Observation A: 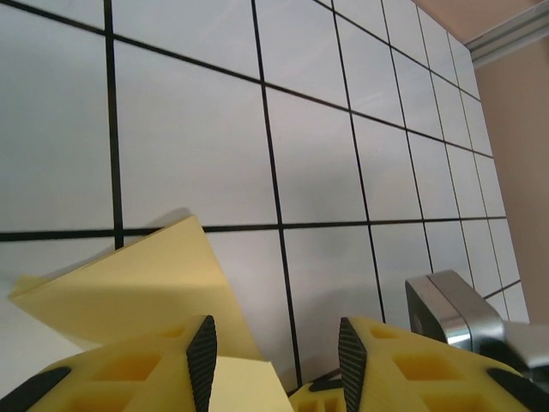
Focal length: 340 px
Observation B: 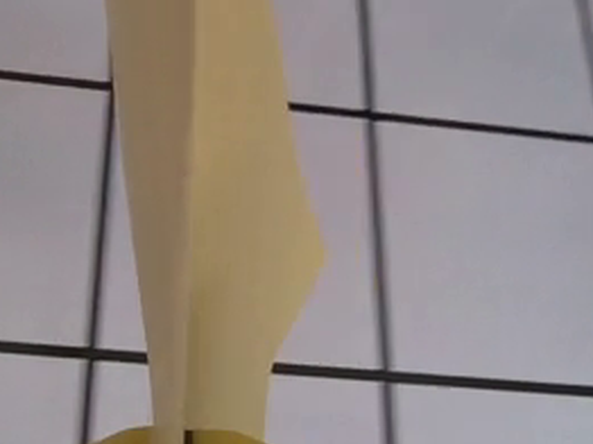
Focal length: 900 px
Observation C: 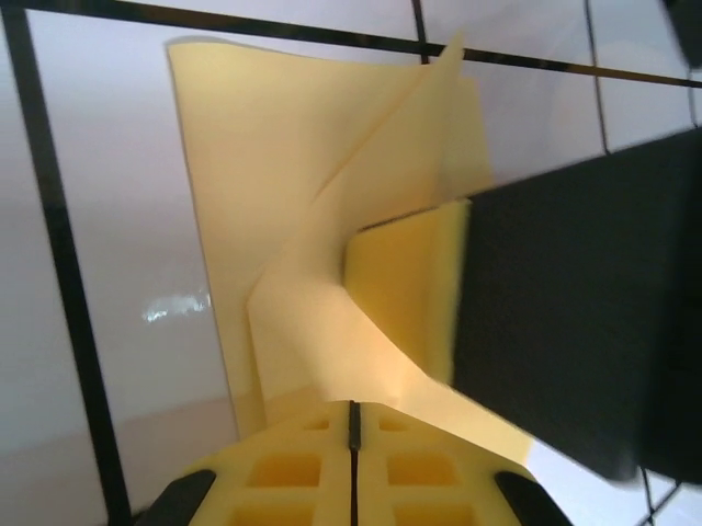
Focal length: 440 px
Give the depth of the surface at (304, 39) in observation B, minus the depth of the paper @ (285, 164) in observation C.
25.3 cm
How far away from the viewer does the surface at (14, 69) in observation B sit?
~32.0 cm
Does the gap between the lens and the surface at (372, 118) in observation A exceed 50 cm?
No
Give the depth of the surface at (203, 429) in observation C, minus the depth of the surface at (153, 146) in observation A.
-8.1 cm
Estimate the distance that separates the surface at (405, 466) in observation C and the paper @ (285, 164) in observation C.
~7.1 cm
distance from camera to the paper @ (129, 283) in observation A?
~15.3 cm
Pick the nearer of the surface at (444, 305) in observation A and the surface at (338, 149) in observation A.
The surface at (444, 305) in observation A
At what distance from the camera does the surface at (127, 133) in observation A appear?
~16.5 cm
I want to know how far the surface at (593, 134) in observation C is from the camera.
~18.1 cm
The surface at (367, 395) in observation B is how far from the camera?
~31.1 cm
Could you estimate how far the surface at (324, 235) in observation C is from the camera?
~10.9 cm
